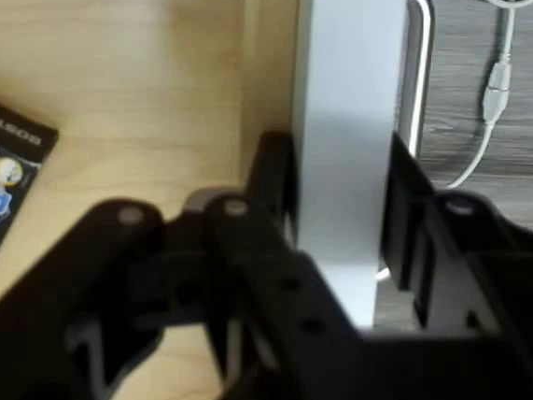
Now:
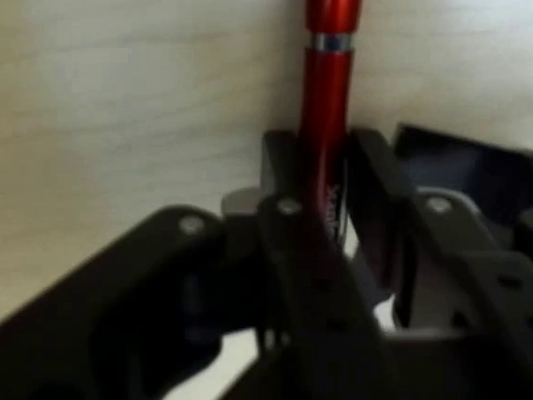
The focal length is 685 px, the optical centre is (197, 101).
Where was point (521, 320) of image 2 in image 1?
on the gripper
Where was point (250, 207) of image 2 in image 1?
on the gripper
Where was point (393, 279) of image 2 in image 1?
on the gripper
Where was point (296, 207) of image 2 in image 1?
on the gripper
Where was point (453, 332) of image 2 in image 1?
on the gripper
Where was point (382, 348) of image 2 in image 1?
on the gripper
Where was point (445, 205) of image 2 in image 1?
on the gripper
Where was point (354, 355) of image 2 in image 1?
on the gripper
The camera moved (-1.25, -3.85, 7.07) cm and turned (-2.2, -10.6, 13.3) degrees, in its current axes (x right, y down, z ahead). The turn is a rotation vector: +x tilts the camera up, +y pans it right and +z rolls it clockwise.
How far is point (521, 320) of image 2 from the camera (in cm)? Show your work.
Same point in image 1: it moves with the camera, so can't triangulate
Estimated depth ≈ 9.0 cm
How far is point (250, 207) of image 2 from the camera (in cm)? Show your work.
Same point in image 1: it moves with the camera, so can't triangulate
Estimated depth ≈ 15.6 cm
